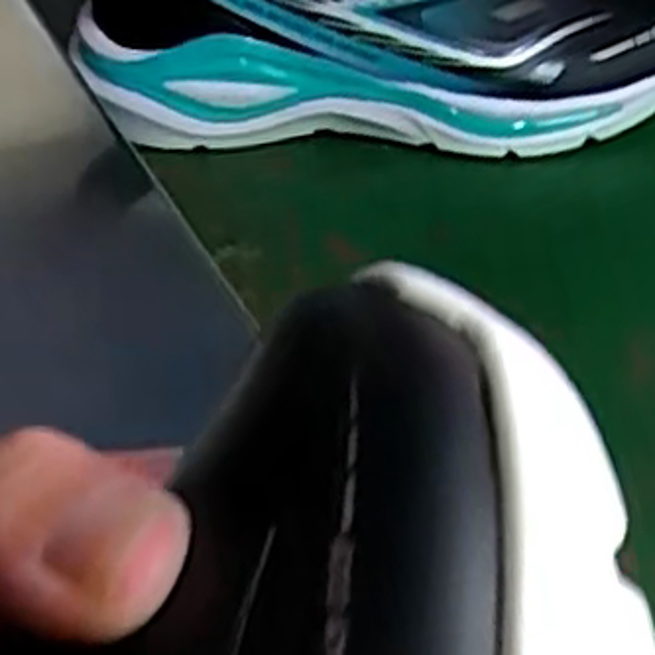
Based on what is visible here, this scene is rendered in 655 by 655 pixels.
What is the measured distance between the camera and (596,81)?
524mm

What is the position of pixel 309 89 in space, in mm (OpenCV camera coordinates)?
(-7, -99, 519)

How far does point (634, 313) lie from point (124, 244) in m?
0.270

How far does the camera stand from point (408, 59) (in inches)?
20.10

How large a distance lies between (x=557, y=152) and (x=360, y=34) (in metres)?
0.101

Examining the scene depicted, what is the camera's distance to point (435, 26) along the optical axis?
0.512 metres

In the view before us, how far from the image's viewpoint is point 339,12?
50.7cm

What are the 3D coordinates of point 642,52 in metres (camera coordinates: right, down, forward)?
(0.136, -0.119, 0.530)

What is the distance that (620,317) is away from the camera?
506mm

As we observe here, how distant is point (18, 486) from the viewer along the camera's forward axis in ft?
0.476

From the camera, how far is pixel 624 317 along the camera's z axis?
1.666ft

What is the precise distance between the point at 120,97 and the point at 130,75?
13 millimetres

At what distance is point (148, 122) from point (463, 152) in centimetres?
13.5

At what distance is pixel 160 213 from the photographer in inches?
23.34

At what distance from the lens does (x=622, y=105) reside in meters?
0.533

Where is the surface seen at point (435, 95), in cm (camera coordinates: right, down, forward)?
(4.6, -9.7, 51.4)
